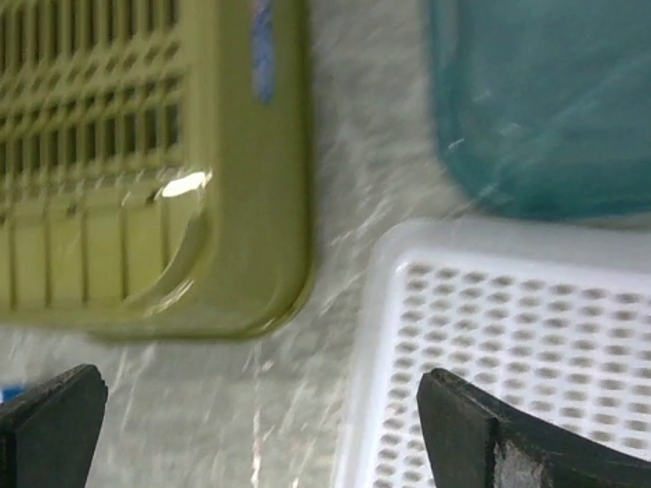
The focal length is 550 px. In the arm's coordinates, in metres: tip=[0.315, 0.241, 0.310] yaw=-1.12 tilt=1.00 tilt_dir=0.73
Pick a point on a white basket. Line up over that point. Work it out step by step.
White basket: pixel (499, 325)
Going straight down, the gripper lands at: (401, 361)
Gap right in the picture ~ 0.055 m
Gap up in the picture ~ 0.022 m
Picture right, in the arm's axes = (cos(yaw), sin(yaw)) = (cos(-1.12), sin(-1.12)) = (0.436, -0.900)
Picture up, in the arm's axes = (-sin(yaw), cos(yaw)) = (0.900, 0.436)
Move = gap right * picture right + gap up * picture up = 0.055 * (0.436, -0.900) + 0.022 * (0.900, 0.436) = (0.044, -0.040) m
Target = tip + move = (0.315, 0.241) + (0.044, -0.040) = (0.359, 0.201) m
Length of the move = sqrt(0.044**2 + (-0.040)**2) = 0.059 m
Lined up to begin with (within 0.02 m)? 0.059 >= 0.02, so no
